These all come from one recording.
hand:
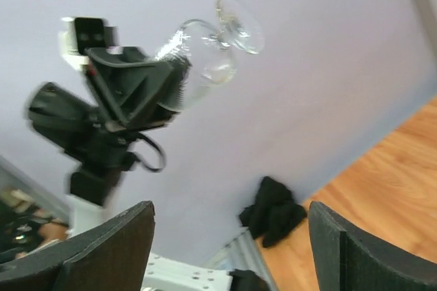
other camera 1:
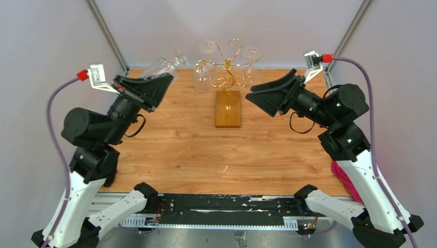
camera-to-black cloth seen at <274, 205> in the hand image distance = 0.88 m.
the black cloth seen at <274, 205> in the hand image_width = 0.16 m.
